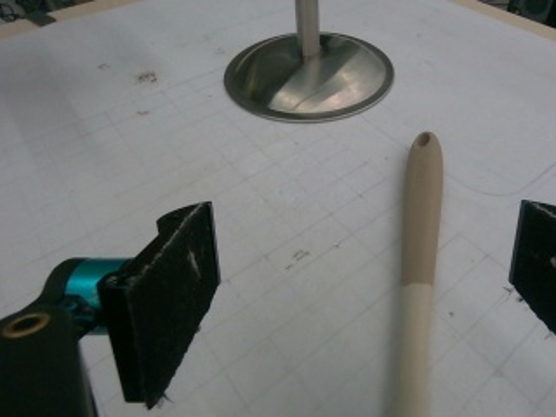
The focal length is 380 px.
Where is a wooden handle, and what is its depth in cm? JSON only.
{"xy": [423, 185], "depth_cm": 21.9}
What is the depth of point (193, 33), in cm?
39.1
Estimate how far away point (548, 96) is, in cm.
30.5
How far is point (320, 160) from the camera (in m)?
0.26
